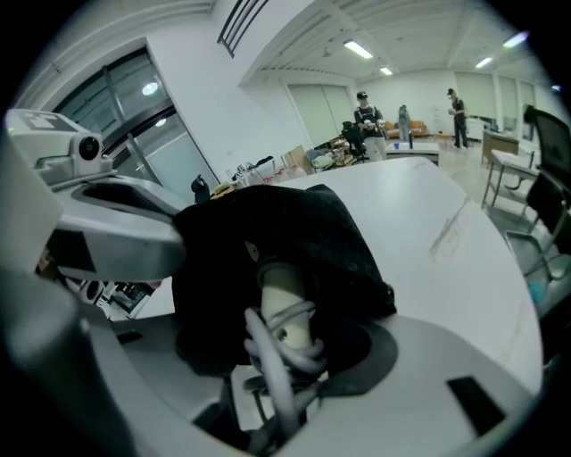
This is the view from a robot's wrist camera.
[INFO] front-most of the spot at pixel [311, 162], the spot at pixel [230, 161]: the spot at pixel [230, 161]
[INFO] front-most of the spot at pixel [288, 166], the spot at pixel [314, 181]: the spot at pixel [314, 181]
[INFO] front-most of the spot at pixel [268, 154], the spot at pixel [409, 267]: the spot at pixel [409, 267]
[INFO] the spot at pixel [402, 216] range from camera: 0.5 ft
